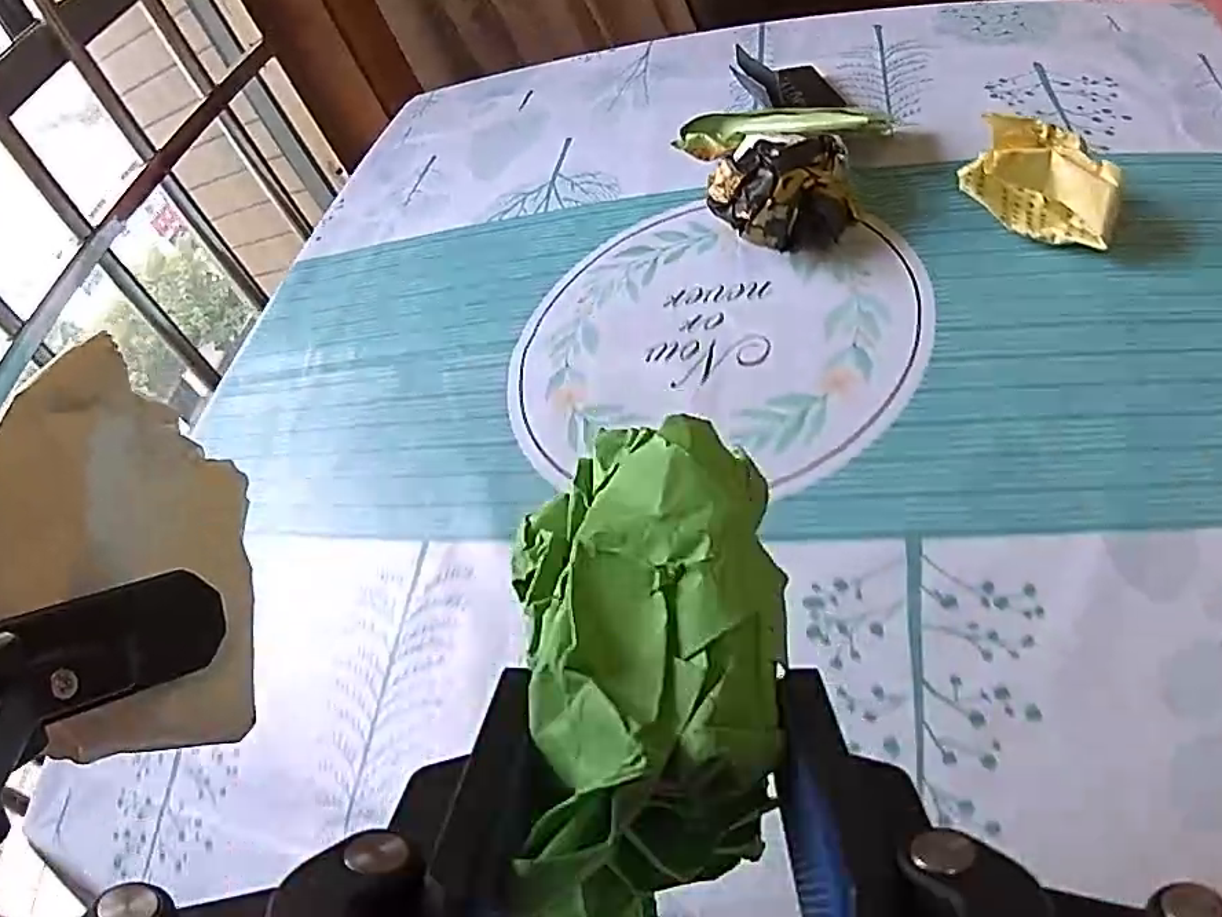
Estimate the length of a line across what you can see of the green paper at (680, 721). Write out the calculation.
Real size ~ 3.3 cm
Endpoints: (531, 722), (778, 721)
Apparent size = sqrt((778 - 531)**2 + (722 - 721)**2) = 247 px
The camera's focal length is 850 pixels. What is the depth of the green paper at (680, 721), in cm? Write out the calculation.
Distance = focal length * real size / apparent size = 850 * 3.3 / 247 = 11.4 cm
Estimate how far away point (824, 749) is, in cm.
9.8
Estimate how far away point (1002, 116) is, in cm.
35.1
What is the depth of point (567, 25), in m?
1.025
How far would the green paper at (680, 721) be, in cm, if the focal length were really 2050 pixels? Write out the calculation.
Distance = focal length * real size / apparent size = 2050 * 3.3 / 247 = 27.4 cm
